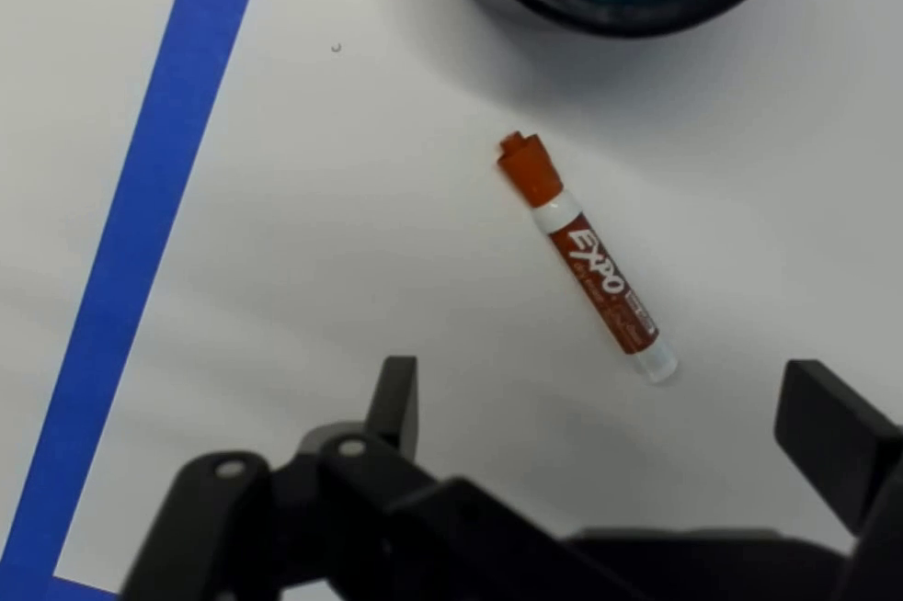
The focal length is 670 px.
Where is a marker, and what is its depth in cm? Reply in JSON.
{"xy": [526, 164], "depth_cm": 26.4}
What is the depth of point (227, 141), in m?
0.260
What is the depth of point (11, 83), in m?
0.250
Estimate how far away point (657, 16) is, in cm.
17.1
